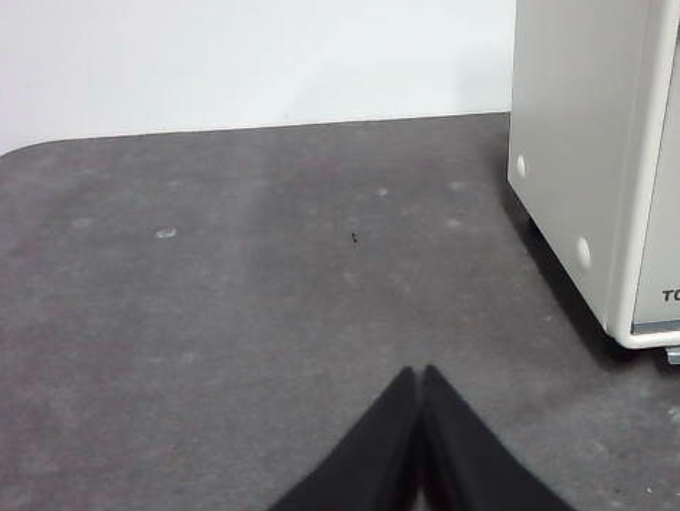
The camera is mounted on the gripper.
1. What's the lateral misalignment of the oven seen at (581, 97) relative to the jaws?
right 3.2 in
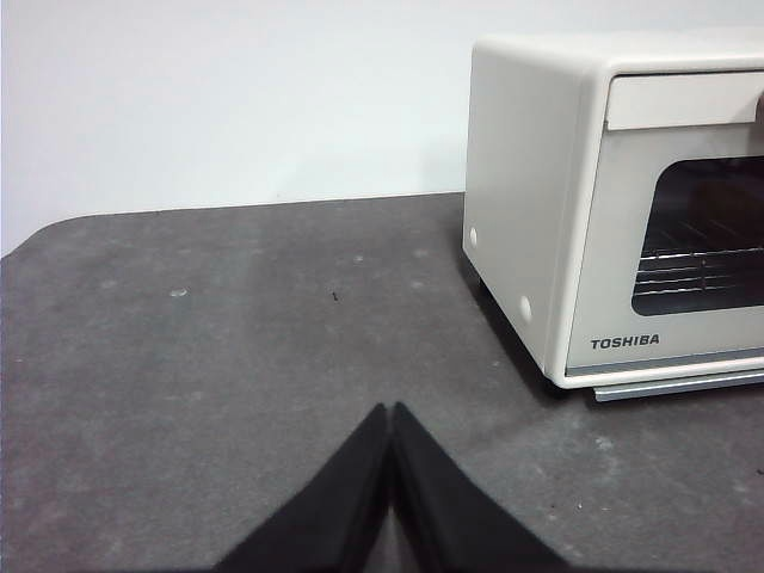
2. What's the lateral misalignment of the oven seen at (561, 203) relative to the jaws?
right 3.5 in
